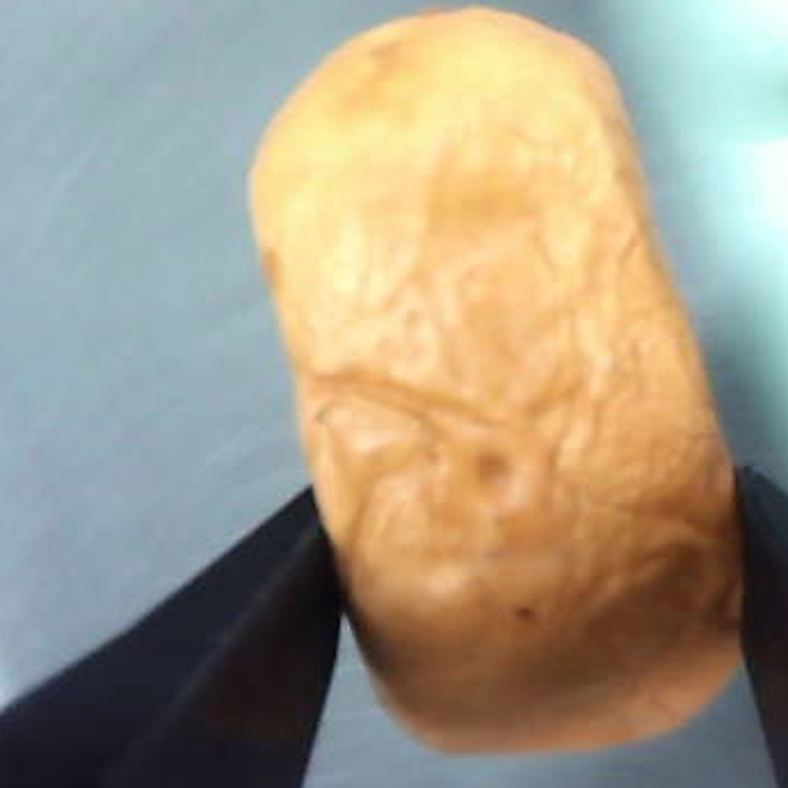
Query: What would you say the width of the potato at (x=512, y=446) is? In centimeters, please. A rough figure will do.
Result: 4 centimeters
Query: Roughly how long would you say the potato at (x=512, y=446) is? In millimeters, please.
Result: 85 millimeters
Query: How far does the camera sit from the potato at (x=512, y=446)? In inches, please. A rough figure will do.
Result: 4 inches
